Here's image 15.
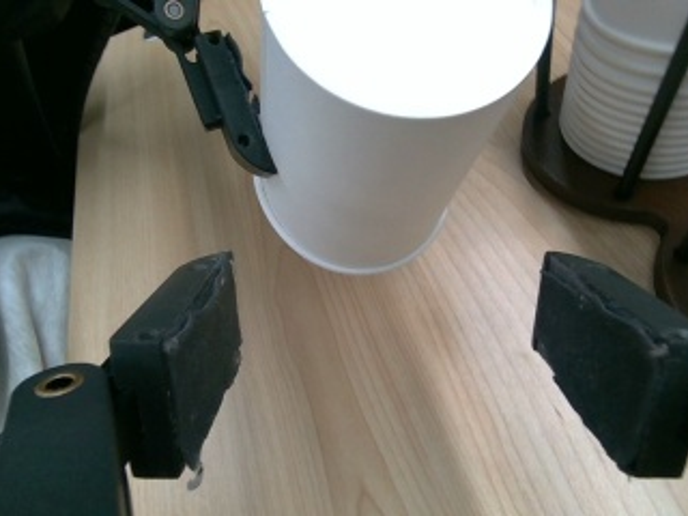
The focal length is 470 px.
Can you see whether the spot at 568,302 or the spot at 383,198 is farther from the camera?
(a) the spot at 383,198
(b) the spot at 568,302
(a)
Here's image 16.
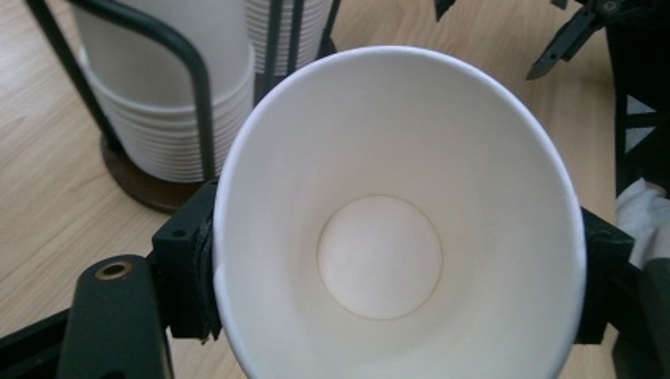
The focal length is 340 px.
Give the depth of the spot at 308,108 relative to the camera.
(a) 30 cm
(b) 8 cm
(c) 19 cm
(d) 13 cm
(b)
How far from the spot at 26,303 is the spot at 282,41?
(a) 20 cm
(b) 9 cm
(a)
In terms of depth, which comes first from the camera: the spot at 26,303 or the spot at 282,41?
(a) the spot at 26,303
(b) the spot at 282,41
(a)
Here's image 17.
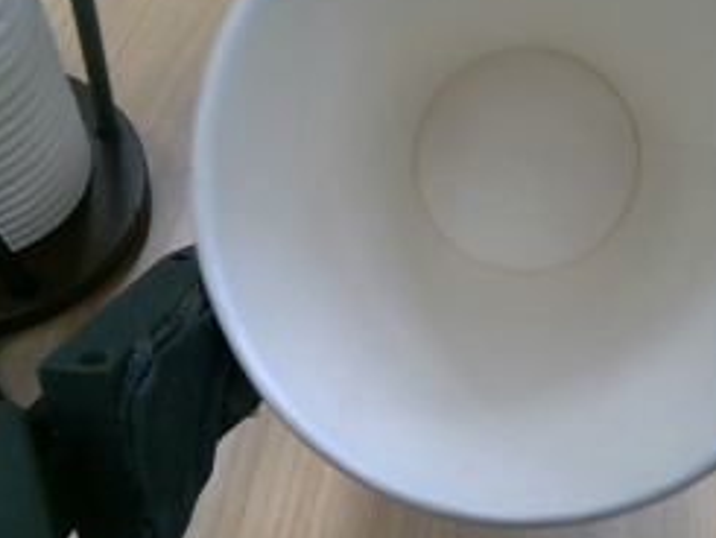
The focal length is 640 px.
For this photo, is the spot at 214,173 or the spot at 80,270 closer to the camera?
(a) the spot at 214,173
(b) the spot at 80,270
(a)
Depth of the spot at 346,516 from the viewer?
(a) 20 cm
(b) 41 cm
(a)
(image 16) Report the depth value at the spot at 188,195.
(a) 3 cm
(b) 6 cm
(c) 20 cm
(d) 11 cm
(c)
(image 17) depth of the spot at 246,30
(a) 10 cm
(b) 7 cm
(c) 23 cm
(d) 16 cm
(b)
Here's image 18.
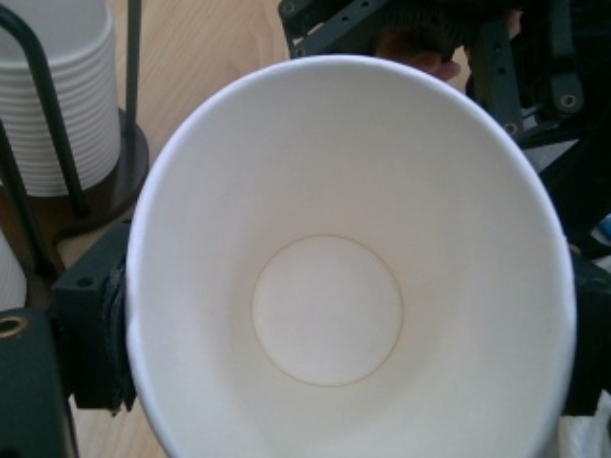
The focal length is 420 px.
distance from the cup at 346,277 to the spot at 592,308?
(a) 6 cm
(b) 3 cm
(a)
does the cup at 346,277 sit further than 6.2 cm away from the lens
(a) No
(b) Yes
(b)
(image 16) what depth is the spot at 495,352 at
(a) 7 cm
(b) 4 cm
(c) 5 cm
(a)
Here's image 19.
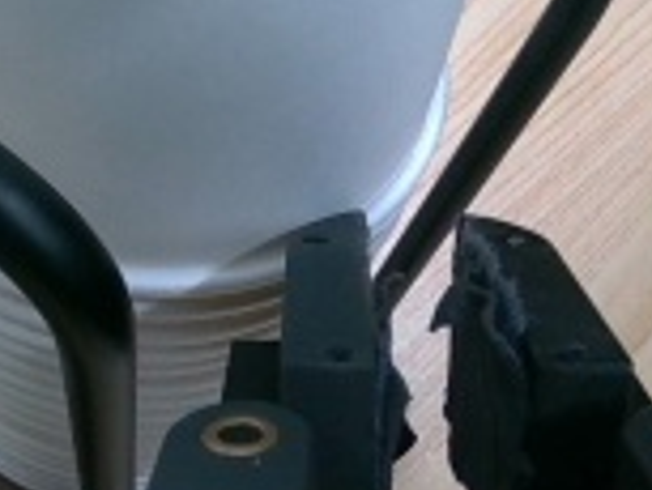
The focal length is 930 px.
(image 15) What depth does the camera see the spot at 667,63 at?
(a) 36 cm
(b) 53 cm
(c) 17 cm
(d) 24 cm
(c)
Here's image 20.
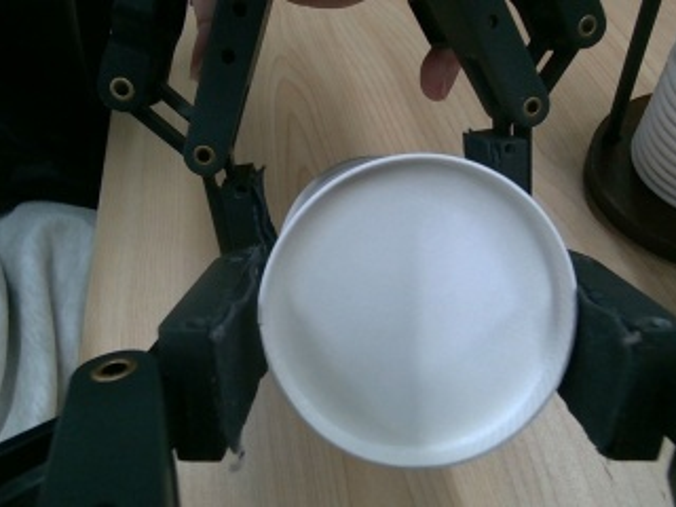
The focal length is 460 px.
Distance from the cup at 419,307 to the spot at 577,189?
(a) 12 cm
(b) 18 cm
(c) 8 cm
(b)
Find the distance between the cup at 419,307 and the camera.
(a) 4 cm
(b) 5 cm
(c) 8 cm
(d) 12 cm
(c)
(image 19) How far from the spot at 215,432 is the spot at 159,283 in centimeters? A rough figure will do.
2 cm
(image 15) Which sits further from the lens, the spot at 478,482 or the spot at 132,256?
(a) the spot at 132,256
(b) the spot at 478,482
(a)
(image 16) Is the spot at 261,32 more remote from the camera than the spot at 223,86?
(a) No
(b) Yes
(b)
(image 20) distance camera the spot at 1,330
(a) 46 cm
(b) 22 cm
(b)
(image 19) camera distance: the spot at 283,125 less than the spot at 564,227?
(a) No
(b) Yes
(b)
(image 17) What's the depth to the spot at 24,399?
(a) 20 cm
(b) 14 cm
(a)
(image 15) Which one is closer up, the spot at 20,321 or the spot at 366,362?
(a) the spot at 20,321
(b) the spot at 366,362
(b)
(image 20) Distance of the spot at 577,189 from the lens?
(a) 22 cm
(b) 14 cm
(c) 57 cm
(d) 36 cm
(a)
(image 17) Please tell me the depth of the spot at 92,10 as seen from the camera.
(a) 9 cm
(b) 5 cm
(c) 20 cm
(c)
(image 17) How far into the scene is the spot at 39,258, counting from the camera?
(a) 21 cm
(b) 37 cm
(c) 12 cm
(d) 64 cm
(a)
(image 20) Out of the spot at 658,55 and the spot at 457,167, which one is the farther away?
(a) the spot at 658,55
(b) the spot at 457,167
(a)
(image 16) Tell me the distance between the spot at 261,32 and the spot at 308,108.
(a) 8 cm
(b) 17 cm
(b)
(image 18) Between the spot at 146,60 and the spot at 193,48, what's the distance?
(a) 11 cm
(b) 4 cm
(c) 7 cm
(b)
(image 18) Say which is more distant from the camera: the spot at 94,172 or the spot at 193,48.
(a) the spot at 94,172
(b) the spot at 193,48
(b)
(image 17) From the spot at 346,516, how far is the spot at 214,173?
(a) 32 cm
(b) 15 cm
(b)
